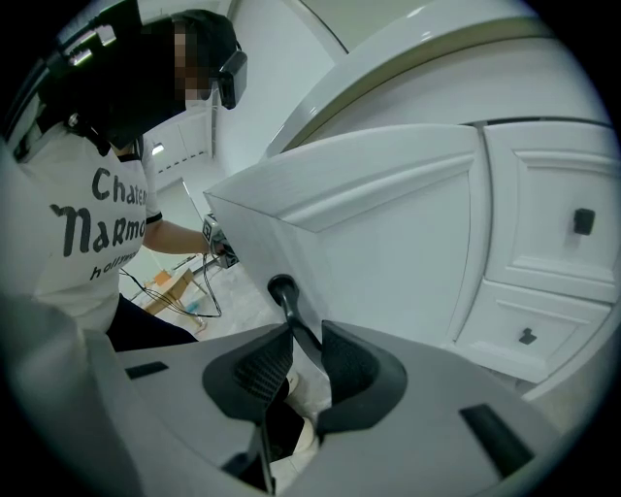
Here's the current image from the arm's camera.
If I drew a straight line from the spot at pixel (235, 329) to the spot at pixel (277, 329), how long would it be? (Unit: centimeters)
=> around 108.9 centimeters
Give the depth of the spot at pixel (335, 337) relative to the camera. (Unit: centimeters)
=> around 8.3 centimeters
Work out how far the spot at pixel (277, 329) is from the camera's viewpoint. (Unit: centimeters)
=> around 9.3 centimeters
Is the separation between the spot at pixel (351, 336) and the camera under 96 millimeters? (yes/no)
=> yes
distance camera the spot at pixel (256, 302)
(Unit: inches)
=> around 44.5 inches
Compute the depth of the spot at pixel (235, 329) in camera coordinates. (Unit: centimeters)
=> around 90.7 centimeters
